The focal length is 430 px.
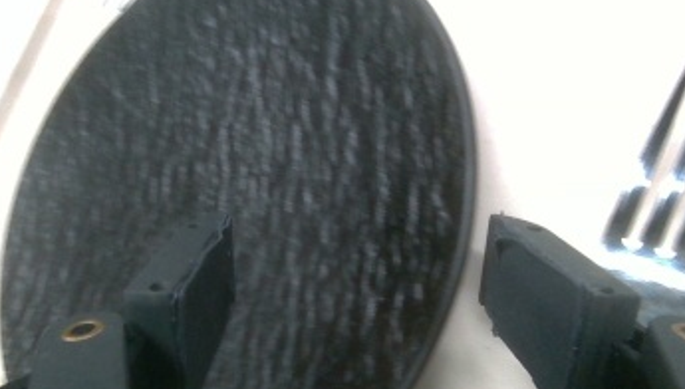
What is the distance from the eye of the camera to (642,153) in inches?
4.42

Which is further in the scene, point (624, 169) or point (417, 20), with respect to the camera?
point (417, 20)

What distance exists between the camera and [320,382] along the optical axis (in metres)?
0.126

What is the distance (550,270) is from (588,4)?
93 millimetres

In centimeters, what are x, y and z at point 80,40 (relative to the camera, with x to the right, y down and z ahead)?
(-14.9, -8.7, 24.0)

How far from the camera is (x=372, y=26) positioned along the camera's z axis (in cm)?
15.3

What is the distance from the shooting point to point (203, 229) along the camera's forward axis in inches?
3.50

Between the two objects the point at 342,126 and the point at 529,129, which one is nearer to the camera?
the point at 529,129

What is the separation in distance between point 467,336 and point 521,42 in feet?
0.288

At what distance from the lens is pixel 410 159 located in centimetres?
13.6

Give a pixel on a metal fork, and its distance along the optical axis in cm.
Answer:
(674,199), 10.7 cm

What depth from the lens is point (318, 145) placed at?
0.150 metres

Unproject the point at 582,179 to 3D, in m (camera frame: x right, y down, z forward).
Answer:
(0.062, -0.004, 0.116)

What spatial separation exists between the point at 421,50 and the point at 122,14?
160 millimetres

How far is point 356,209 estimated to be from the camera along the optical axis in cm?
13.8

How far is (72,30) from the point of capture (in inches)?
9.70

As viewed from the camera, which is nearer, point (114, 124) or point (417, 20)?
point (417, 20)

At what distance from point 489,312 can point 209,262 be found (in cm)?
6.7
